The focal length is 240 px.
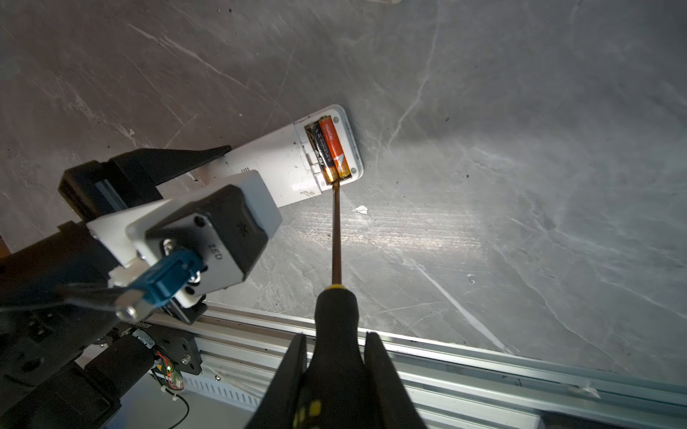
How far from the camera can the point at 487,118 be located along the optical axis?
0.157 metres

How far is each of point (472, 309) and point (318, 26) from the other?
0.783 feet

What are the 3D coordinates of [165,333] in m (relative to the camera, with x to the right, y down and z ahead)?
(-0.249, 0.173, 0.353)

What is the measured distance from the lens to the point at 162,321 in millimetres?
354

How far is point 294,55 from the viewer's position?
0.178 meters

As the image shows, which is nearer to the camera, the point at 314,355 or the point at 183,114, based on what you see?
the point at 314,355

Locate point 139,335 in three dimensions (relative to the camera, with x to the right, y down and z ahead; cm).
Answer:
(-29.4, 18.1, 36.2)

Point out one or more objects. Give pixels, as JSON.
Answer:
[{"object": "screwdriver", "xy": [336, 230]}]

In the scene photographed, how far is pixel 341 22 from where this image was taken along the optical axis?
16.3 centimetres

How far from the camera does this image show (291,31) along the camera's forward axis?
6.84 inches

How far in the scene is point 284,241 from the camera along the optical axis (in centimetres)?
23.8

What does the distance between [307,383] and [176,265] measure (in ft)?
0.180

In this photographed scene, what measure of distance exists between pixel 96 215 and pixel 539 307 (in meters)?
0.299

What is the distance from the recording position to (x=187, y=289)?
9.7cm

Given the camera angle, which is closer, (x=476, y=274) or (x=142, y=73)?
(x=476, y=274)

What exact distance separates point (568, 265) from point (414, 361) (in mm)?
158

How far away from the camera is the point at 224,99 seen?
207 millimetres

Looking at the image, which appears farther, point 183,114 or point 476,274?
point 183,114
